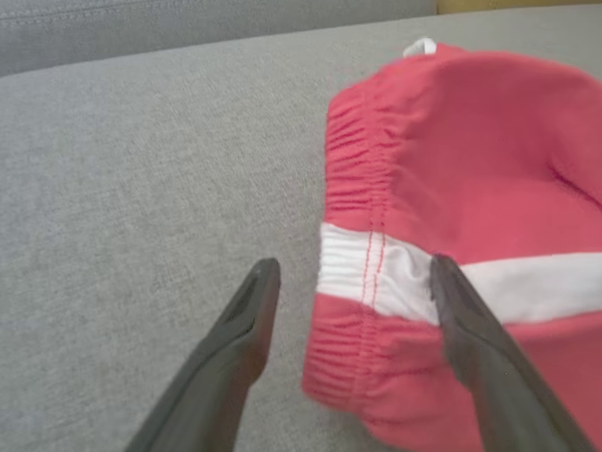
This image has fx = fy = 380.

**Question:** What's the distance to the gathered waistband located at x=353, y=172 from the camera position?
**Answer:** 11.4 cm.

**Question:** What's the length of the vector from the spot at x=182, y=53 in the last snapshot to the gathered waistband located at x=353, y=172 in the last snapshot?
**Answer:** 20.3 cm.

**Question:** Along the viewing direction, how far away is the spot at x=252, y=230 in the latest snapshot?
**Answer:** 16.4 cm.

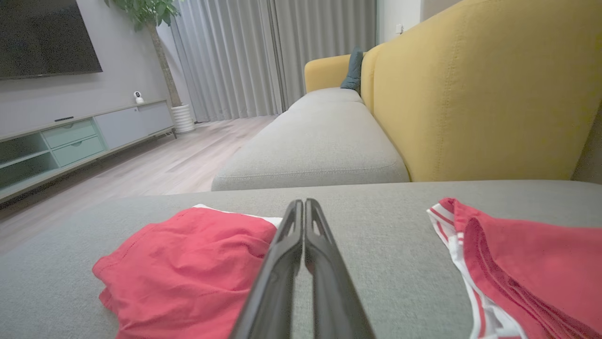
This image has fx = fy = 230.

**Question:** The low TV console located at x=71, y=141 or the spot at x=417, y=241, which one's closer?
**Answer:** The spot at x=417, y=241.

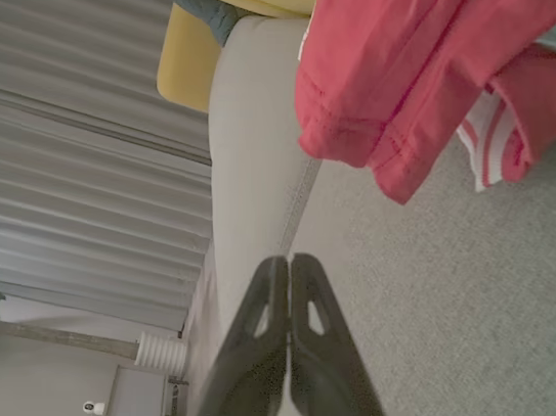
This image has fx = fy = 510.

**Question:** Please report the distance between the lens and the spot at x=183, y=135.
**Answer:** 385.7 cm.

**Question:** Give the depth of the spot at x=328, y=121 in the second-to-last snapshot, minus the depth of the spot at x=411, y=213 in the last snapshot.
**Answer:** 71.8 cm.

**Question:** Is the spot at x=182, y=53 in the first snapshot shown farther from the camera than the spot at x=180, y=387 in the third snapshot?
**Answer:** No.

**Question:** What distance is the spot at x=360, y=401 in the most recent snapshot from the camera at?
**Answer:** 6.7 cm.

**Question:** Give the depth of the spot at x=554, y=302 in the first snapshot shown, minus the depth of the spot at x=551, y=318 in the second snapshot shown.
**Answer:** -3.6 cm.

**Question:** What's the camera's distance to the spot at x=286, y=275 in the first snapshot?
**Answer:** 15.2 cm.

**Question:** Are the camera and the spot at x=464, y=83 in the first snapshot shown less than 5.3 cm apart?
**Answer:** No.

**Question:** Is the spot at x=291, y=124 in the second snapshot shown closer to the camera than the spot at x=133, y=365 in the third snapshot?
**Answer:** Yes.

